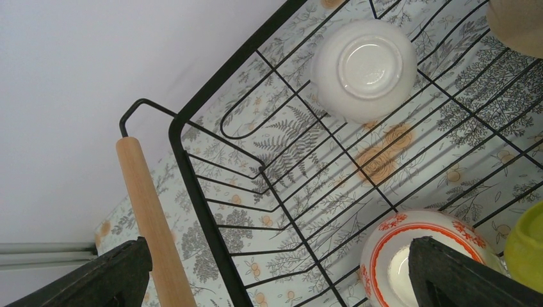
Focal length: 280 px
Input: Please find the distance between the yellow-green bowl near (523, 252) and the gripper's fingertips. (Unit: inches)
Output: 7.1 inches, roughly.
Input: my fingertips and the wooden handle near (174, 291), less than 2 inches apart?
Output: No
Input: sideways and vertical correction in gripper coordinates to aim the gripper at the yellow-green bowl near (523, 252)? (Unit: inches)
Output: It's 6.2 inches to the right and 2.4 inches down.
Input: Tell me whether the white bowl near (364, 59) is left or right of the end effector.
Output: My answer: right.
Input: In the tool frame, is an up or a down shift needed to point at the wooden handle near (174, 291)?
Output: For pointing at the wooden handle near (174, 291), the required vertical shift in the gripper's frame is down.
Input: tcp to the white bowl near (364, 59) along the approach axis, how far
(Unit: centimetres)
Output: That'd be 20.5 centimetres.
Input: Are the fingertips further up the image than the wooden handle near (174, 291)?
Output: Yes.
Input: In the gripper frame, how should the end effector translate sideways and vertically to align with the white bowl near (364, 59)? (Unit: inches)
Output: To center the white bowl near (364, 59) on the tool axis, the gripper moves 3.3 inches to the right and 1.6 inches up.
